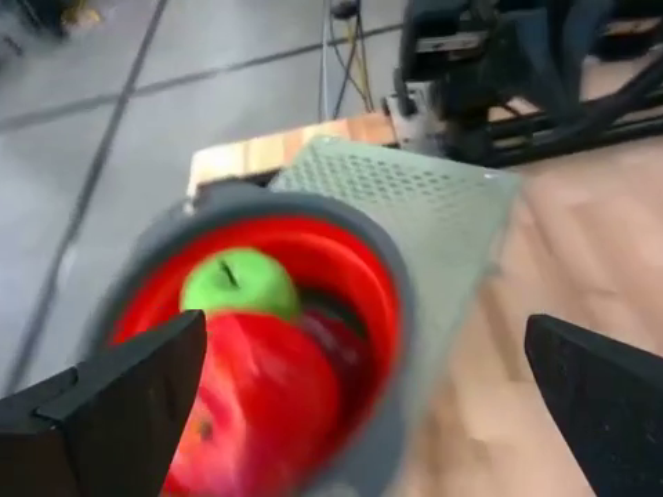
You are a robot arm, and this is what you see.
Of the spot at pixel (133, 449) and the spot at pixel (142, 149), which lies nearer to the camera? The spot at pixel (133, 449).
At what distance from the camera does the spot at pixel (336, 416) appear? Approximately 23cm.
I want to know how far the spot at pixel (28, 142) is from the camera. Approximately 265cm.
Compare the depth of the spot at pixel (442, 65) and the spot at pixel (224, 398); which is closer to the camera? The spot at pixel (224, 398).
